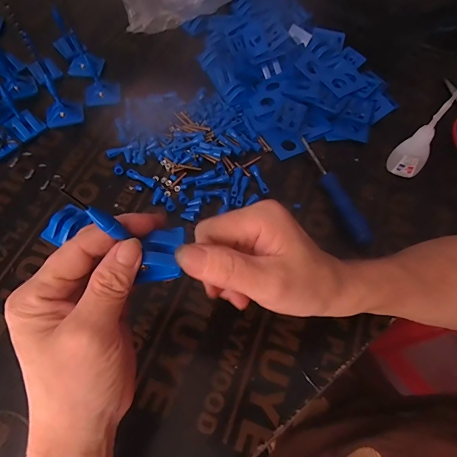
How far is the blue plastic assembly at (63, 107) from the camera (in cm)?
41.0
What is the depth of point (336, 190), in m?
0.368
